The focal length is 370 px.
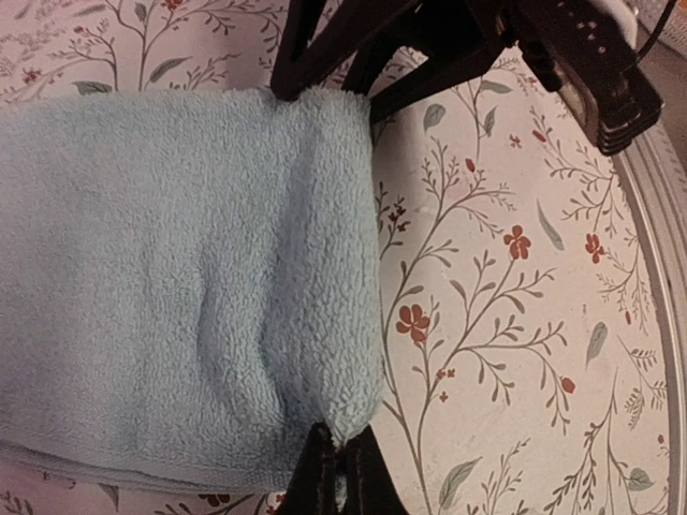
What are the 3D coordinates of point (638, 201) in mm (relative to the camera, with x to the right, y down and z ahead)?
(225, -38, 211)

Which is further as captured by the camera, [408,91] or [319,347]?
[408,91]

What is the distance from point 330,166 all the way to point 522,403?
5.23 inches

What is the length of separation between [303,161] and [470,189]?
9.5cm

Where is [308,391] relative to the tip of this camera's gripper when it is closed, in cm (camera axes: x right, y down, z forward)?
(-0.9, -1.2, 0.6)

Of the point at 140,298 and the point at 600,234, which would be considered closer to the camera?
the point at 140,298

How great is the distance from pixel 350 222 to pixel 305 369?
47 millimetres

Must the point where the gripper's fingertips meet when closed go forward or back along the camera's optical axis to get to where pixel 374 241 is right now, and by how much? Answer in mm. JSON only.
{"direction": "forward", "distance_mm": 24}

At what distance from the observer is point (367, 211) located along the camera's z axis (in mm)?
119

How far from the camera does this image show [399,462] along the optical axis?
127 millimetres

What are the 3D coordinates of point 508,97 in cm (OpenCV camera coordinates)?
(11.3, -10.4, 21.4)

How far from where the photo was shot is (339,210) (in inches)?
4.56

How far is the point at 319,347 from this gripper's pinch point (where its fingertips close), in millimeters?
27

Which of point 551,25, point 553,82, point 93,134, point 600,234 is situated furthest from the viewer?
point 600,234

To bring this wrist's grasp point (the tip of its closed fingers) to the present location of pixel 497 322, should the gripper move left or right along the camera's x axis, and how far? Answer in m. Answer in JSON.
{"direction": "right", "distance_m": 0.072}

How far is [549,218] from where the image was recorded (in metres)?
0.183

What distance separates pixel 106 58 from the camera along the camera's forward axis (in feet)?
0.549

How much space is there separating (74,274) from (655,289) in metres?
0.329

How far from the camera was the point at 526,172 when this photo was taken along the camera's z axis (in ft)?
0.630

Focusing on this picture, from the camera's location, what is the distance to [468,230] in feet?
0.554

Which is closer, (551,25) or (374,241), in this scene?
(551,25)

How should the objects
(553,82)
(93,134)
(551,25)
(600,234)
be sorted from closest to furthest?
1. (551,25)
2. (553,82)
3. (93,134)
4. (600,234)

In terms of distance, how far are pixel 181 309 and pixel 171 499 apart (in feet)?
0.244

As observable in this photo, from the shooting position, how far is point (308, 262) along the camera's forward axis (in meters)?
0.112

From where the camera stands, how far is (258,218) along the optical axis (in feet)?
0.418

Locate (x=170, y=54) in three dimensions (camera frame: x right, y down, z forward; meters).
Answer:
(-0.098, -0.115, 0.175)

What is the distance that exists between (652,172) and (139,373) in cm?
37.8
